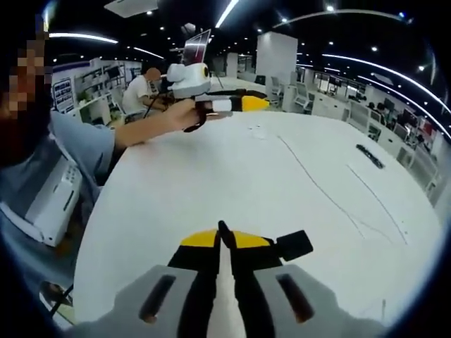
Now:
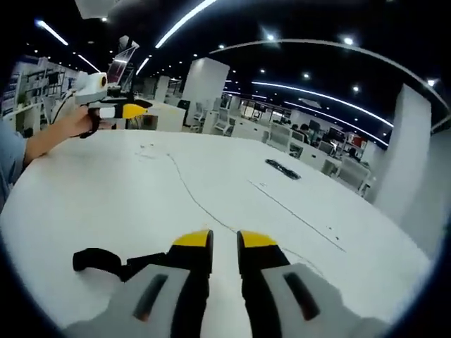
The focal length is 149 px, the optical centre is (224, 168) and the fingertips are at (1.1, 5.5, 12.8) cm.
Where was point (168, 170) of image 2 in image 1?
[283, 152]
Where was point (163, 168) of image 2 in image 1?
[277, 150]
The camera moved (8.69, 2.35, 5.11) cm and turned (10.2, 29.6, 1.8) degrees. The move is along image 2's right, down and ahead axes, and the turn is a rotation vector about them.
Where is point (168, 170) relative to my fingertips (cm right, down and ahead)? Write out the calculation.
In image 1: (283, 152)
Lens distortion: too large to triangulate
Estimated depth: about 32.7 cm
Right of the camera: about -12.9 cm
Down from the camera: about 0.4 cm
Offset = (right, down, depth) - fingertips = (-12.9, 0.4, 32.7) - (1.1, 5.5, 12.8) = (-14.0, -5.1, 19.9) cm
Between the fingers? no
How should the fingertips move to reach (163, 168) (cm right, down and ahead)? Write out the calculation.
In image 1: (277, 150)
Lens distortion: too large to triangulate
Estimated depth: about 32.7 cm
Right of the camera: about -14.4 cm
Down from the camera: about 0.1 cm
Offset = (right, down, depth) - fingertips = (-14.4, 0.1, 32.7) - (1.1, 5.5, 12.8) = (-15.5, -5.4, 19.9) cm
Between the fingers? no
